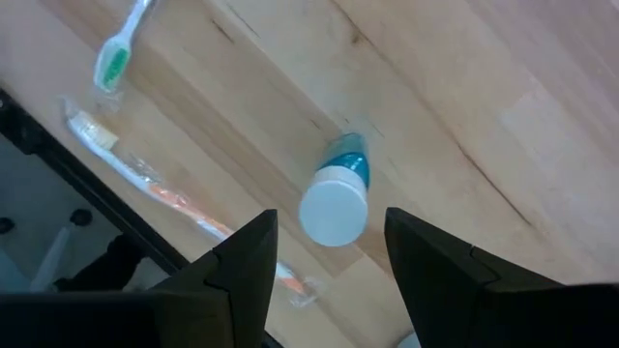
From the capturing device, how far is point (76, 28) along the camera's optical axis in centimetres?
19.0

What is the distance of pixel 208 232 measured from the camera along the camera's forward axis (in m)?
0.208

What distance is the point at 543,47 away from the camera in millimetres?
155

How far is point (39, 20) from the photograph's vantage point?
0.633 feet

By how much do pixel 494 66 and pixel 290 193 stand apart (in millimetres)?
131

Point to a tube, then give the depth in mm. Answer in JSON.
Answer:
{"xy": [338, 198], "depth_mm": 98}

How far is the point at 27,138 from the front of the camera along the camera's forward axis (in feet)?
0.696

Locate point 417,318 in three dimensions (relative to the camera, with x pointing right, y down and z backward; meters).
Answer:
(0.029, 0.040, -0.084)

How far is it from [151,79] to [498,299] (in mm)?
203

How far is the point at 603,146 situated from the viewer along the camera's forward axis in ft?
0.530

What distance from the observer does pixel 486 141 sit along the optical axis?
0.558 feet

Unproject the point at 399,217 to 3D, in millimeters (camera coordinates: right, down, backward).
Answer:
(28, 14, -96)

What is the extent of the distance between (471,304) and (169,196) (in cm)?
18.9

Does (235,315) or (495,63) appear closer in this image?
(235,315)

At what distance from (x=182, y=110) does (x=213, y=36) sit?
48 mm

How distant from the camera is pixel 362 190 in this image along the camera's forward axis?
0.333ft

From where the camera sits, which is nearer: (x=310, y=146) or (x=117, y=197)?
(x=310, y=146)

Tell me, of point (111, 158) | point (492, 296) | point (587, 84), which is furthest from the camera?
point (111, 158)
